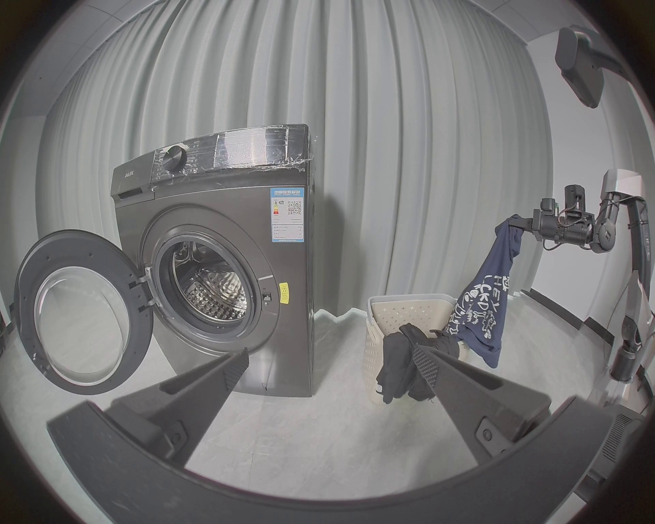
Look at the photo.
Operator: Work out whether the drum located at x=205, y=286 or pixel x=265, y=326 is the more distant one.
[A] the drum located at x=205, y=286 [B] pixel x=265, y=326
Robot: A
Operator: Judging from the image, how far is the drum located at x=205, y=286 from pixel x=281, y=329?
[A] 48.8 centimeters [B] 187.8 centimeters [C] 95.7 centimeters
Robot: A
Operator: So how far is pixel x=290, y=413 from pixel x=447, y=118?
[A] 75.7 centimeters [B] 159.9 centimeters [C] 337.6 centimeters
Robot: B
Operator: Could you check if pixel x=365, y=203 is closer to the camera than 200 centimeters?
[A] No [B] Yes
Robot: B
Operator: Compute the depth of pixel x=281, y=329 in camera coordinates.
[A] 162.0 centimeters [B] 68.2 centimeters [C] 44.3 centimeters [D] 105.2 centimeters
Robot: C
